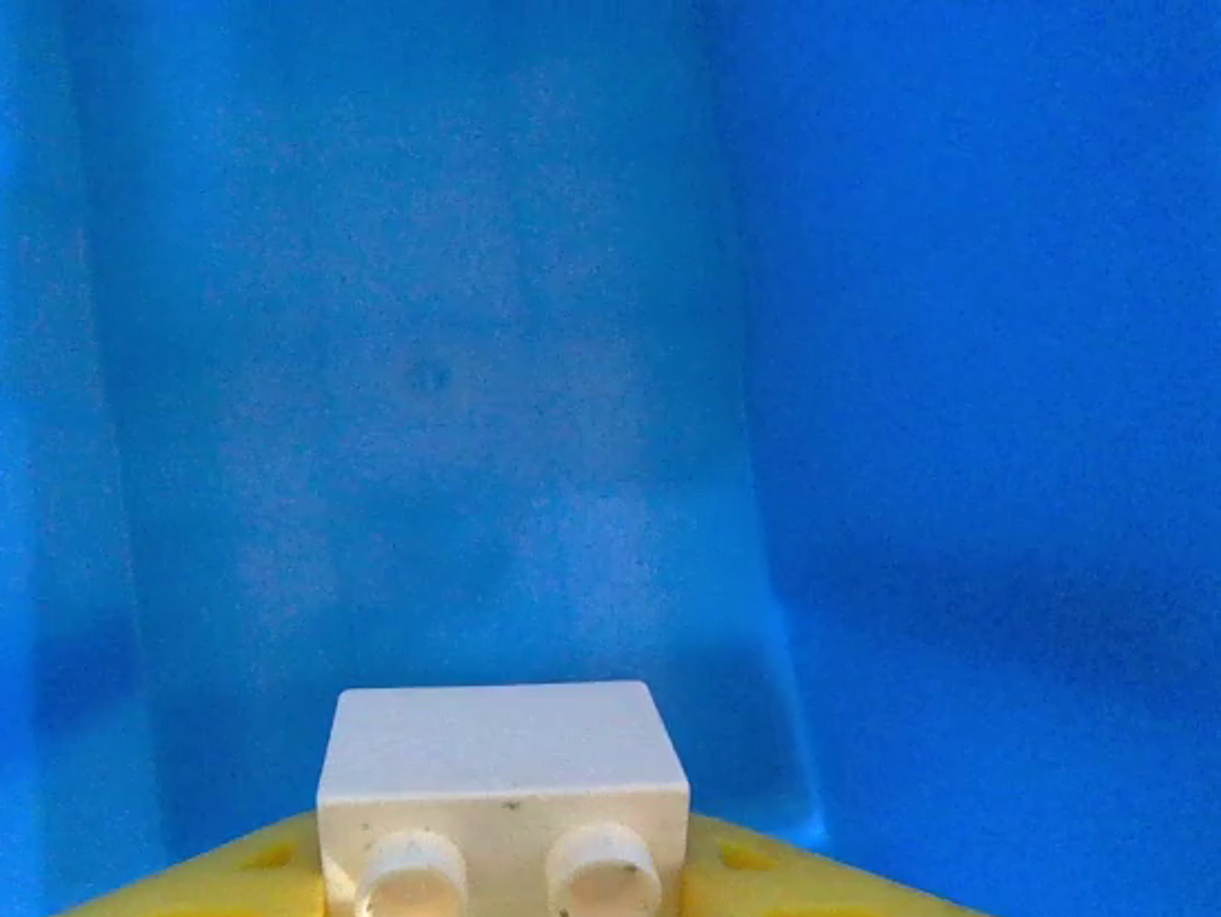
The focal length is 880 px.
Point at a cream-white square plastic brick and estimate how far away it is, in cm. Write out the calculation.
Pixel: (502, 827)
Endpoints: (325, 873), (680, 873)
Span in pixels = 680 - 325 = 355 px
Physical span ≈ 3.1 cm
Distance = focal length · physical span / span in pixels = 880 · 3.1 / 355 = 7.7 cm
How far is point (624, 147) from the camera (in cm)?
17.3
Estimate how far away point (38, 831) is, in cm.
11.9
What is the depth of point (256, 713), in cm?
17.0
